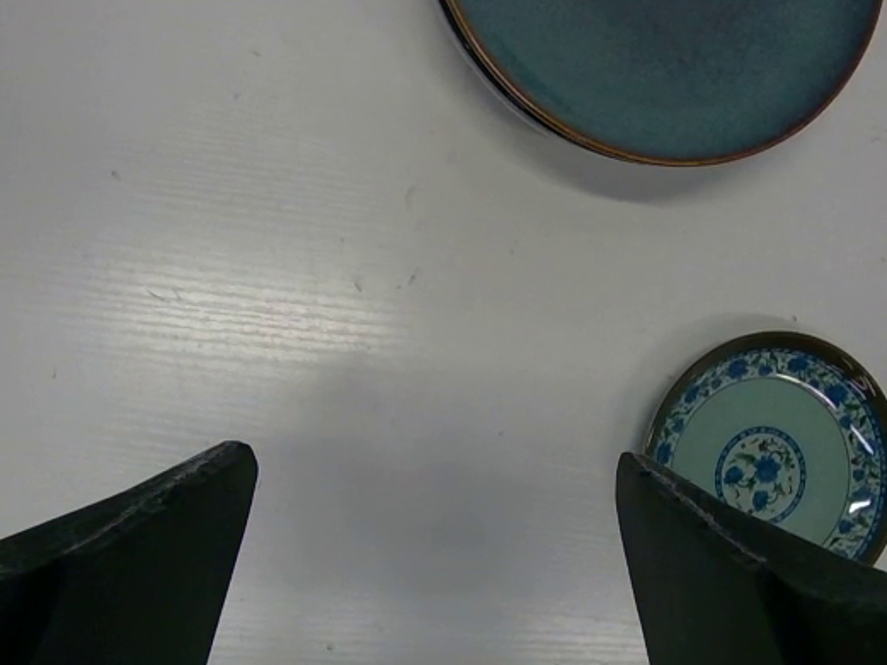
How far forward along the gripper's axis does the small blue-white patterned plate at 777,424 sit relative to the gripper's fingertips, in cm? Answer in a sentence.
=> For the fingertips to be even with the small blue-white patterned plate at 777,424, the arm must advance 13 centimetres.
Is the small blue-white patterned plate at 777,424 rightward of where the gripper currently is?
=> yes
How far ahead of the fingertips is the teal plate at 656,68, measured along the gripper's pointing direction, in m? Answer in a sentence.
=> Measured along the approach axis, the fingertips are short of the teal plate at 656,68 by 0.23 metres.
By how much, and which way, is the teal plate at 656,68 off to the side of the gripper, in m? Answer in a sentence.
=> Measured left/right from the fingertips, the teal plate at 656,68 sits 0.10 metres to the right.
